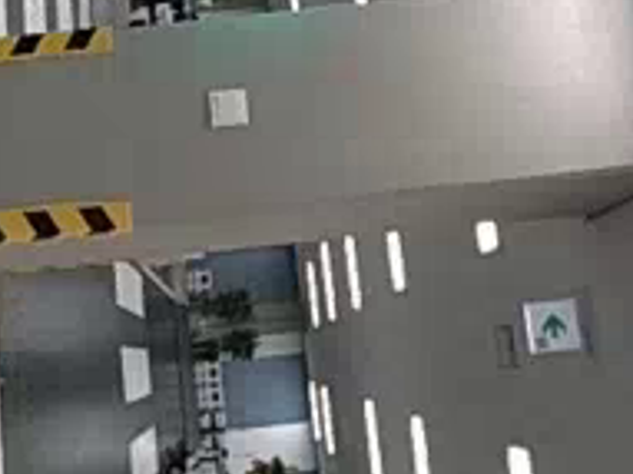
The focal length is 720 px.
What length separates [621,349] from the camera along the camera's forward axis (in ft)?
10.422

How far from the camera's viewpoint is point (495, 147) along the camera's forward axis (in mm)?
2496

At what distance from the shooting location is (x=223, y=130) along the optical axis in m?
2.423

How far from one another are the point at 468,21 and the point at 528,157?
511 millimetres

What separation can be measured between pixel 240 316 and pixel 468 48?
24.405ft

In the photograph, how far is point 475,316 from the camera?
4.925 m

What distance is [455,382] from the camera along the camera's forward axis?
5407 millimetres

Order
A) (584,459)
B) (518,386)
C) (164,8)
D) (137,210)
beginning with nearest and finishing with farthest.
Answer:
(137,210)
(584,459)
(518,386)
(164,8)

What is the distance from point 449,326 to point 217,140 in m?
3.474

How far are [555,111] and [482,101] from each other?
23.9cm

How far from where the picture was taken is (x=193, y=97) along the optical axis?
2.436m

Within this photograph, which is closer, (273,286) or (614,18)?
(614,18)

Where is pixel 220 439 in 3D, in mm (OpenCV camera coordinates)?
(-1268, 2652, 9237)

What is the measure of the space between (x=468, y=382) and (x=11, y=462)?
3.112m

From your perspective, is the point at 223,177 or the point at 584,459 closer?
the point at 223,177

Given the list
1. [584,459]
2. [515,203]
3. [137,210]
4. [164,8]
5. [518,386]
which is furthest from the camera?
[164,8]

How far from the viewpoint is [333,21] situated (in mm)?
2534

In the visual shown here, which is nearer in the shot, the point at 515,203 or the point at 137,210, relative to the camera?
the point at 137,210

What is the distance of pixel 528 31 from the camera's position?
2587mm

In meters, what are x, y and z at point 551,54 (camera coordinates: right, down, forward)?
(0.773, -0.608, 2.578)

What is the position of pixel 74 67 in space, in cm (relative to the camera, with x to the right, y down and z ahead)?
(-83.7, -58.5, 241.7)

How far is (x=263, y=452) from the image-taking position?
30.378 feet

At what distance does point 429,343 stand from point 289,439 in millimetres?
3912
